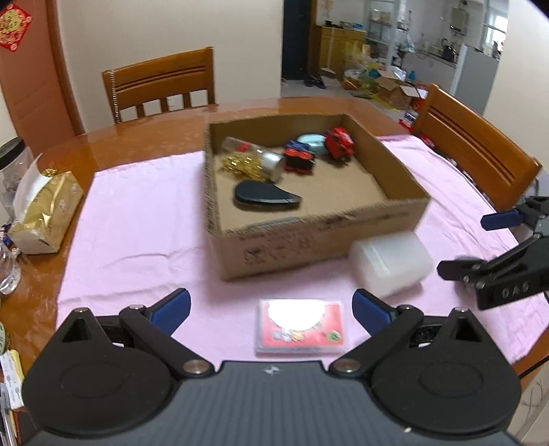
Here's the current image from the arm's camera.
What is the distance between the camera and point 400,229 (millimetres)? approximately 279 mm
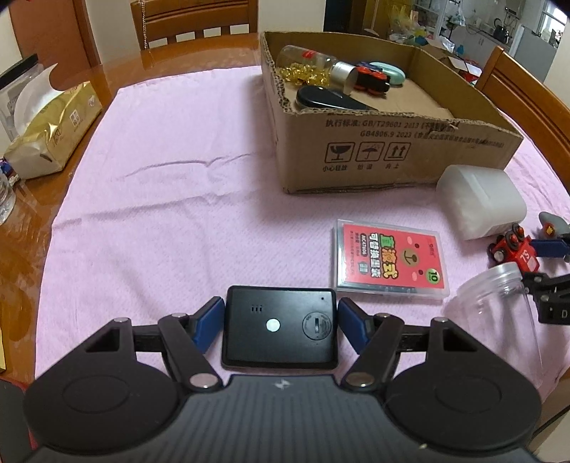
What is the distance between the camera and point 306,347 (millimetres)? approximately 134 mm
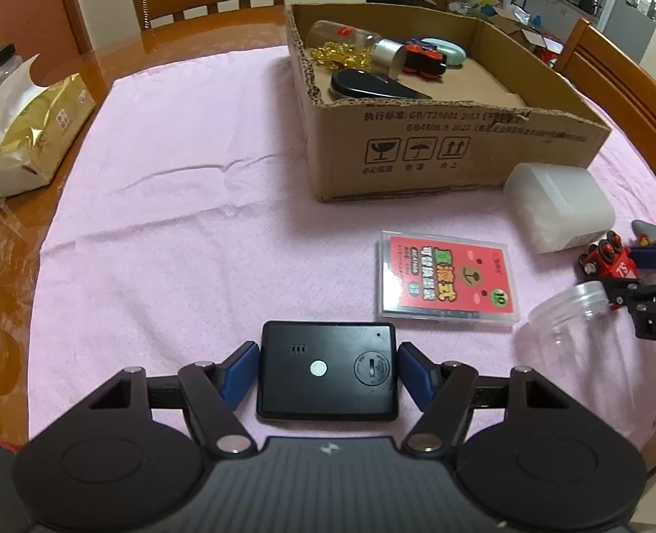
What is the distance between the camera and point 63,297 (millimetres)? approximately 168 mm
